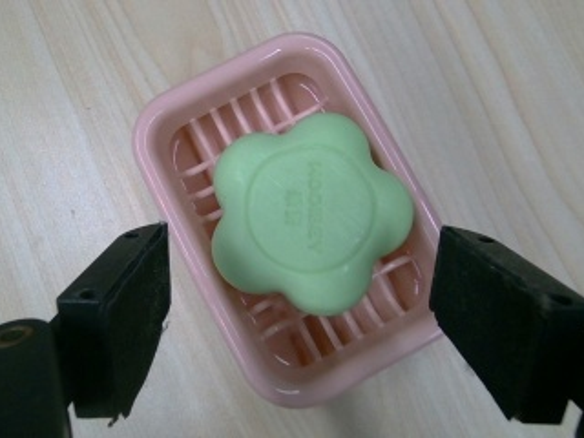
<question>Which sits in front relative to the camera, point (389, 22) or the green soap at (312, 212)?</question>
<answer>The green soap at (312, 212) is nearer.</answer>
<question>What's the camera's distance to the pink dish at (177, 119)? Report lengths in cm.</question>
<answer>Roughly 14.1 centimetres.</answer>
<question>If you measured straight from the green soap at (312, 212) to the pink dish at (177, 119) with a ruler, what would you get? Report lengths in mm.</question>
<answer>They're about 63 millimetres apart.</answer>
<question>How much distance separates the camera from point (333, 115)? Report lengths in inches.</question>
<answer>4.9 inches.</answer>
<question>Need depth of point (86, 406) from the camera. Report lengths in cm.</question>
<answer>Roughly 6.4 centimetres from the viewpoint.</answer>
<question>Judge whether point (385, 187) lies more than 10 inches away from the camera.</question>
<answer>no</answer>
